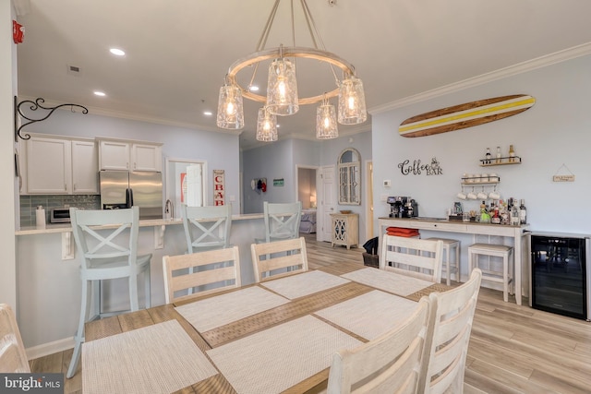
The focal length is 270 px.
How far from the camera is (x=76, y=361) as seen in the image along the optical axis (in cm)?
192

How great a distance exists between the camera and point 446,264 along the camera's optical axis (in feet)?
11.5

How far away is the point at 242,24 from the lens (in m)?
2.43

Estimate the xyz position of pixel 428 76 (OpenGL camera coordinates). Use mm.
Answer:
(1720, 1570, -3531)

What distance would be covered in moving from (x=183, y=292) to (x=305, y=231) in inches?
229

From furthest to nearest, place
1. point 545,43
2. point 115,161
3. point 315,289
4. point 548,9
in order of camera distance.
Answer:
1. point 115,161
2. point 545,43
3. point 548,9
4. point 315,289

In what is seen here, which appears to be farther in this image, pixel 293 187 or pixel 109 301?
pixel 293 187

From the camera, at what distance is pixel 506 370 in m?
1.94

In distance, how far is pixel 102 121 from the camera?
469cm

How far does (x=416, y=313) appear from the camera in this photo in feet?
2.32

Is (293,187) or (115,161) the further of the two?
(293,187)

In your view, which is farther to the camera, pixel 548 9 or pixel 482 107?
pixel 482 107

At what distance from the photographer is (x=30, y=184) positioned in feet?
12.9

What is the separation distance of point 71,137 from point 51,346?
3.31m

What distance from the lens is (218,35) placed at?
2.58m

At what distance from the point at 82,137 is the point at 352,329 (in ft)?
16.6

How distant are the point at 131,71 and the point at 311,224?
618 centimetres

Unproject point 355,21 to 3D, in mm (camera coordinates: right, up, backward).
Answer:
(525, 1547, -2398)

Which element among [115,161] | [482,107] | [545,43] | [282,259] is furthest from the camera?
[115,161]

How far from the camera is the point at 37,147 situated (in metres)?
3.97

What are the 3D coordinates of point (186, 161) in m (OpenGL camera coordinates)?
(-2.23, 0.72, -5.59)

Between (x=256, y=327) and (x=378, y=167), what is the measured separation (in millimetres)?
4276

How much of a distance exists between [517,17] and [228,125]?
2711mm
